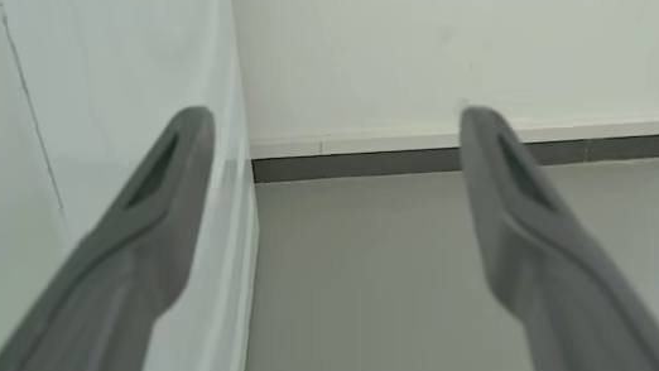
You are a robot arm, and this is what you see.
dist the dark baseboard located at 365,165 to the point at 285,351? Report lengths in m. 0.340 m
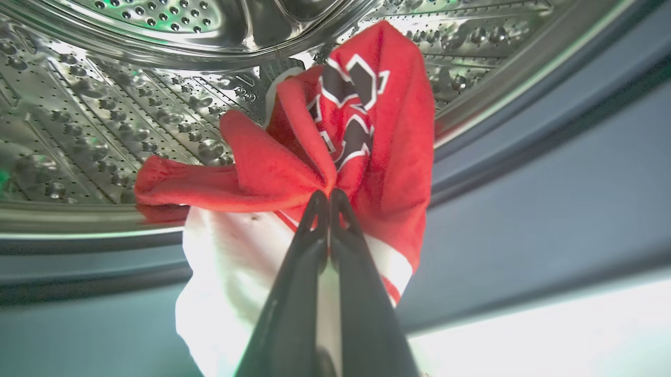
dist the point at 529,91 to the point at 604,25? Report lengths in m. 0.035 m
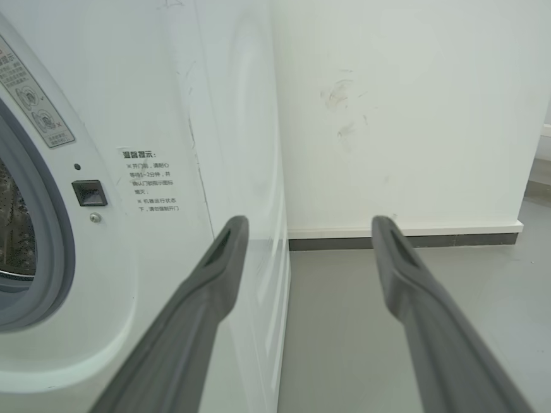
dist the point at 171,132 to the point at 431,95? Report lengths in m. 0.720 m
